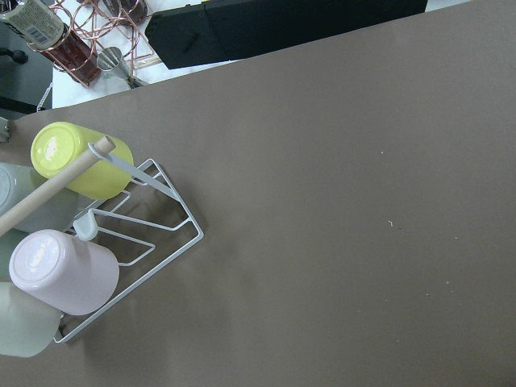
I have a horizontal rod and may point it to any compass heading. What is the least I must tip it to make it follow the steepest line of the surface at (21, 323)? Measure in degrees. About 72 degrees
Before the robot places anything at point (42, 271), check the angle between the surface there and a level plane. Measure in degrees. About 9 degrees
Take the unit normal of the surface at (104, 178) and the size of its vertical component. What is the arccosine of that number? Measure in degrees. About 85 degrees
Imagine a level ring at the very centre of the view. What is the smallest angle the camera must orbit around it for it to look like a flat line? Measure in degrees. About 71 degrees
